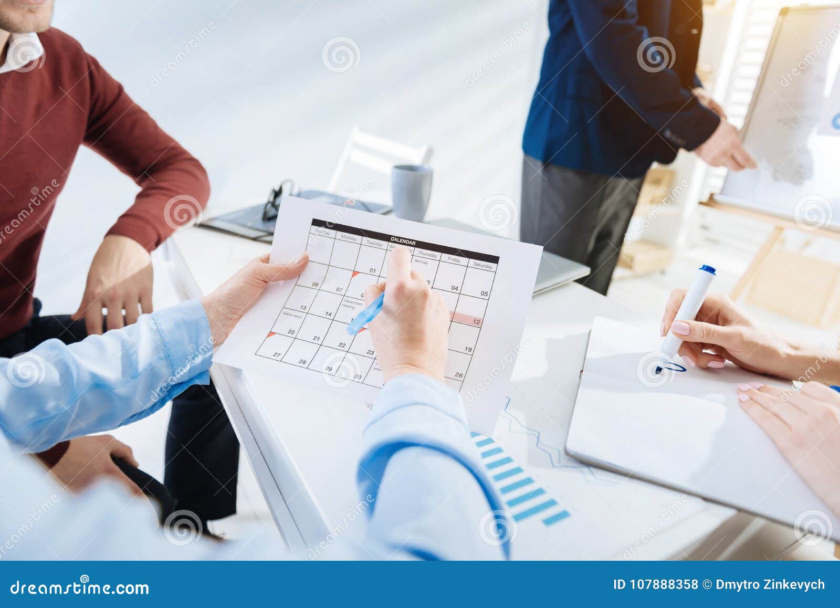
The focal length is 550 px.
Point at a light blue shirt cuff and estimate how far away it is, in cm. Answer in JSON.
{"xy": [423, 429], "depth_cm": 39.8}
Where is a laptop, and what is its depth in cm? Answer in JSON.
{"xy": [548, 264], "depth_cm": 78.9}
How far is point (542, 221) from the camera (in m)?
1.125
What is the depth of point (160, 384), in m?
0.549
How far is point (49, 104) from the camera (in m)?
0.774
